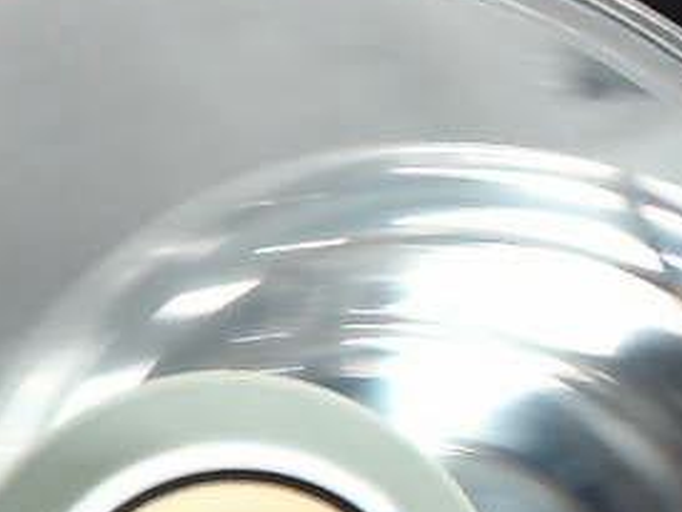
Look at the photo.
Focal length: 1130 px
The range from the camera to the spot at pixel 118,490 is 0.103 m.
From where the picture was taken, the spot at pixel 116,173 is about 0.409 m away.
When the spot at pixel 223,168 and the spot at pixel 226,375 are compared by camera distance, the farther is the spot at pixel 223,168.
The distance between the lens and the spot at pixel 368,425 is 0.117 m.
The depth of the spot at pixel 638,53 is 0.184 m.
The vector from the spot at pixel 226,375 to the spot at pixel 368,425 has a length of 0.016 m.
